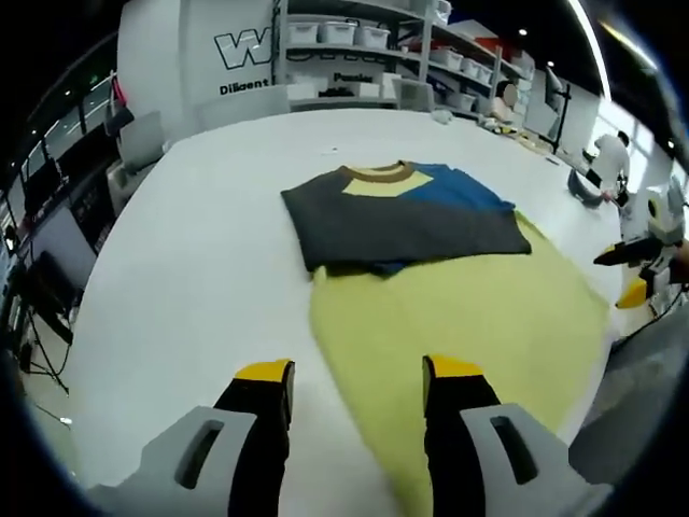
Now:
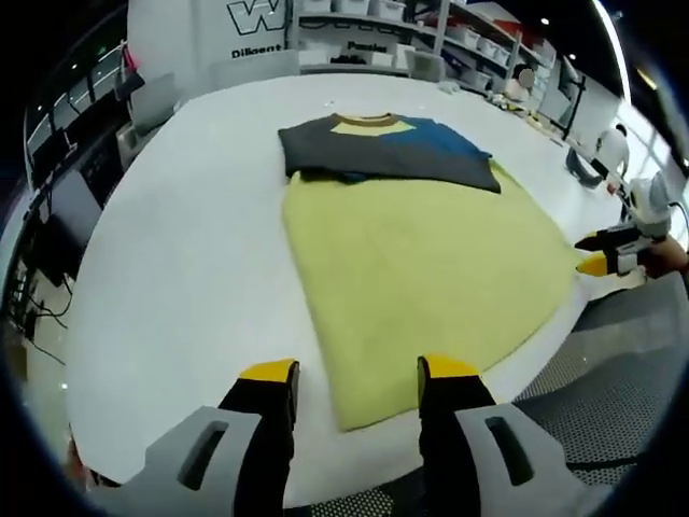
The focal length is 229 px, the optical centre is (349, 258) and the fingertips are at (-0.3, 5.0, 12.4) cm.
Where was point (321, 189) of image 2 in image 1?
[353, 286]
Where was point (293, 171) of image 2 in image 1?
[316, 265]
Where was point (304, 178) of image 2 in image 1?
[331, 273]
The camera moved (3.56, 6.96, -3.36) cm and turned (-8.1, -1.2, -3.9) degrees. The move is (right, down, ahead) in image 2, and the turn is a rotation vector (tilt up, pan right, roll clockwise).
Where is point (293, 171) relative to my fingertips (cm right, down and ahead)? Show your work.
In image 1: (316, 265)
Lens distortion: too large to triangulate
Depth ~ 23.5 cm
Right of the camera ~ -6.2 cm
Down from the camera ~ -9.5 cm
From the fingertips = (right, down, depth) - fingertips = (-6.2, -9.5, 23.5) - (-0.3, 5.0, 12.4) = (-5.9, -14.5, 11.1) cm
Between the fingers? no
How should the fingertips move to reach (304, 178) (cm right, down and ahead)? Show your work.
In image 1: (331, 273)
Lens distortion: too large to triangulate
Depth ~ 23.8 cm
Right of the camera ~ -5.0 cm
Down from the camera ~ -8.8 cm
From the fingertips = (right, down, depth) - fingertips = (-5.0, -8.8, 23.8) - (-0.3, 5.0, 12.4) = (-4.7, -13.8, 11.4) cm
Between the fingers? no
